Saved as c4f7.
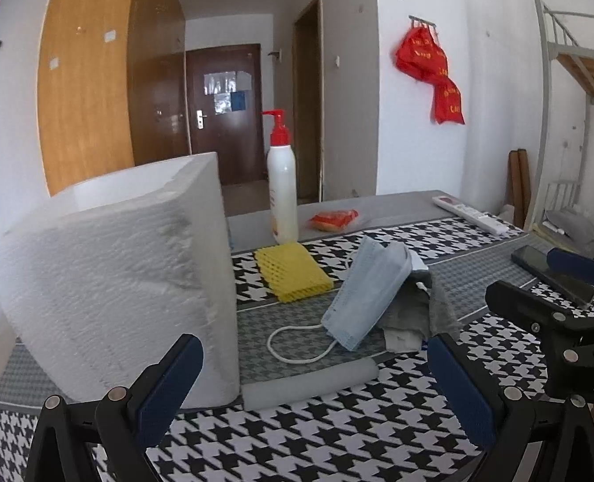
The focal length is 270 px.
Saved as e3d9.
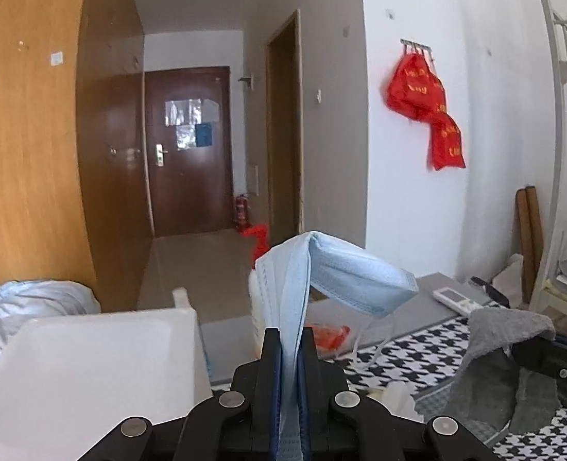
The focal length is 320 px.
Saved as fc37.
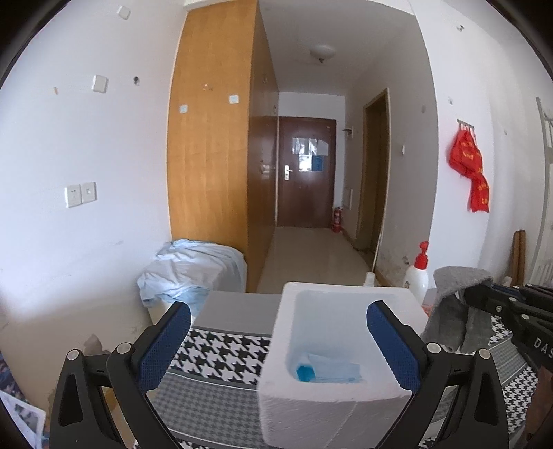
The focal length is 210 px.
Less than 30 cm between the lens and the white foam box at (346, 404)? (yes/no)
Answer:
yes
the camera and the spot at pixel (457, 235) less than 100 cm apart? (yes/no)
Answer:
no
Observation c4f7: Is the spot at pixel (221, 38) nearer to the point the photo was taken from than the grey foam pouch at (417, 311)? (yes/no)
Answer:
no
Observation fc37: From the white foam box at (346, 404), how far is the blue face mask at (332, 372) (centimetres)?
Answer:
16.1
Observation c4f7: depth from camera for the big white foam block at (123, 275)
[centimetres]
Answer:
11.6
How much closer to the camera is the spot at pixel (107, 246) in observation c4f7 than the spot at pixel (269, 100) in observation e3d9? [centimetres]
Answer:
256.3
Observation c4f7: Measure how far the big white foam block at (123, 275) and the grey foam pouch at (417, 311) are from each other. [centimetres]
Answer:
24.2
